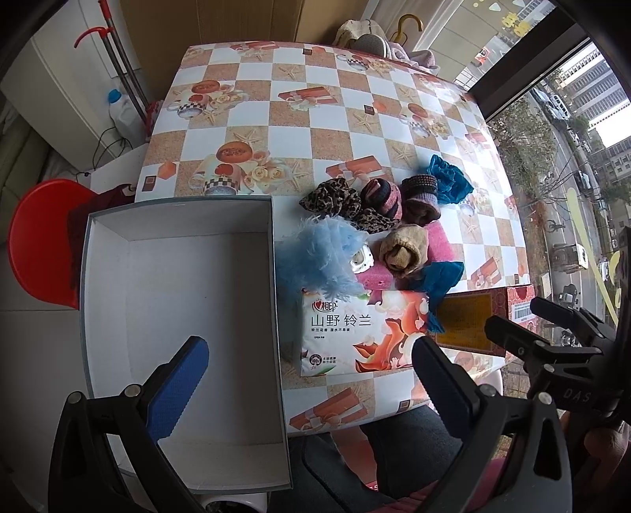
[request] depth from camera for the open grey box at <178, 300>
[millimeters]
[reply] Approximately 267 mm.
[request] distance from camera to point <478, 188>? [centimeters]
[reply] 40.1 cm or so.
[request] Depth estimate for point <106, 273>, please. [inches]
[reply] That's 8.1 in.
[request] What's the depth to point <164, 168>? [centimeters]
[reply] The camera is 28.7 cm from point <164, 168>.
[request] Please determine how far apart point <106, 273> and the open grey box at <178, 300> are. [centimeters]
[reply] roughly 10.0 cm
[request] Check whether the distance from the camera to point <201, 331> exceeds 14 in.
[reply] No
